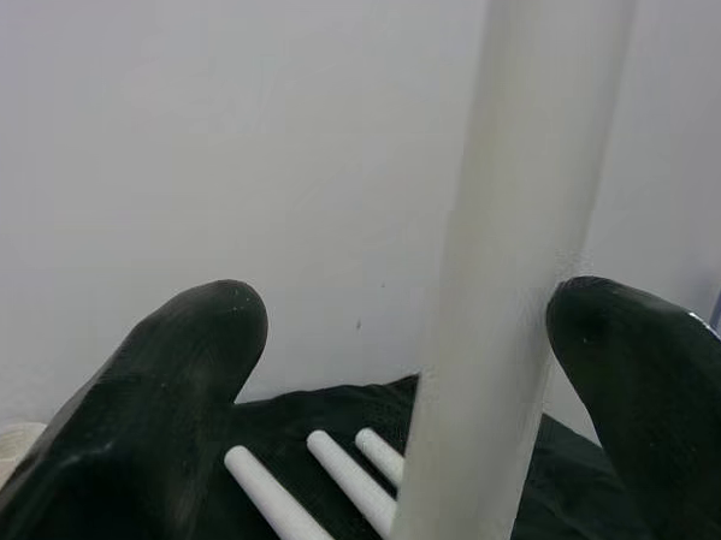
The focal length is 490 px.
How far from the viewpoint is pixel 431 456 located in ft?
0.347

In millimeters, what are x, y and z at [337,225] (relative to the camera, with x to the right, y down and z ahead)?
(-29, -59, 645)

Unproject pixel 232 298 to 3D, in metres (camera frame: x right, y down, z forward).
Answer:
(-0.023, 0.005, 0.090)

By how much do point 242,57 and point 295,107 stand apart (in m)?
0.079

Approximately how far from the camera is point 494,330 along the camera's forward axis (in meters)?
0.102

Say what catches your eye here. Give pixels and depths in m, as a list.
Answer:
- leg [507, 280]: 0.102 m

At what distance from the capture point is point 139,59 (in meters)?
0.458

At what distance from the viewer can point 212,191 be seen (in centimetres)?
53.6

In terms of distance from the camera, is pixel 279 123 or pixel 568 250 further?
pixel 279 123

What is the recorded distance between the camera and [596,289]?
0.090 m

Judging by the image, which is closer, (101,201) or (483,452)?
(483,452)

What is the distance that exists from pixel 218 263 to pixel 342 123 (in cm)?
22.8

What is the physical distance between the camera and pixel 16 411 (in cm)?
46.0

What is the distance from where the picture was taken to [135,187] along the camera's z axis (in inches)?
19.09

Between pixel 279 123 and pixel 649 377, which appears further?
pixel 279 123

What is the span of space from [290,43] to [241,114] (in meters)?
0.098

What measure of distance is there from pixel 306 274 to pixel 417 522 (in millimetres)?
539

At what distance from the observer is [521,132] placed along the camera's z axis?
99mm
